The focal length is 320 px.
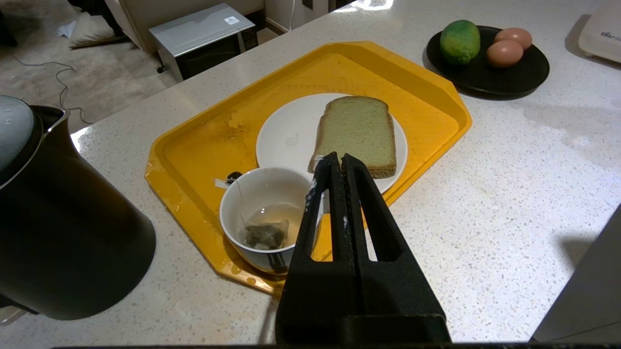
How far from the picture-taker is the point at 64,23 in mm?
2083

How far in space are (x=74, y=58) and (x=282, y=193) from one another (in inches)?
85.88

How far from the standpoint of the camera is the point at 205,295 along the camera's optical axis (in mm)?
328

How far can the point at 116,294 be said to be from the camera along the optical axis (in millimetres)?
317

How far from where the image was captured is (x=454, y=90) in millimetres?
482

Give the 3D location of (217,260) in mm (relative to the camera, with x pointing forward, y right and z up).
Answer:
(321, -98, -84)

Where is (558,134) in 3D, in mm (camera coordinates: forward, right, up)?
(459, 357, 64)

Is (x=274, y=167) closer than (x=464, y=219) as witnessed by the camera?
Yes

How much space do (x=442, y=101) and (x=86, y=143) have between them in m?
0.54

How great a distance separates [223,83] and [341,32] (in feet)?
0.86

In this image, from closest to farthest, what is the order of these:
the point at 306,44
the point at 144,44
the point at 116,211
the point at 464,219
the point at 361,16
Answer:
1. the point at 116,211
2. the point at 464,219
3. the point at 306,44
4. the point at 361,16
5. the point at 144,44

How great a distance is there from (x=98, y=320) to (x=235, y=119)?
0.990 ft

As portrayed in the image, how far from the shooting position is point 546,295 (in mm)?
327

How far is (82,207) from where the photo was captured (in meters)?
0.26

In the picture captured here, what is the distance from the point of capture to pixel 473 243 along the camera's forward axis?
1.189 feet

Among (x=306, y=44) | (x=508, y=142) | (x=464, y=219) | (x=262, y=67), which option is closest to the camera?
(x=464, y=219)

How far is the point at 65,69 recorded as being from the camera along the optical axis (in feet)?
5.86

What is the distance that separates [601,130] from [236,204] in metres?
0.53

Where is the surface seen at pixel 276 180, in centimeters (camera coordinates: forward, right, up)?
(31.2, -3.6, -0.2)

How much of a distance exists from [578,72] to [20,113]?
29.80 inches

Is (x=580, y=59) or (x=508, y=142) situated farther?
(x=580, y=59)

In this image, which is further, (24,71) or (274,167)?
(24,71)

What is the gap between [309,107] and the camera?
0.47 m
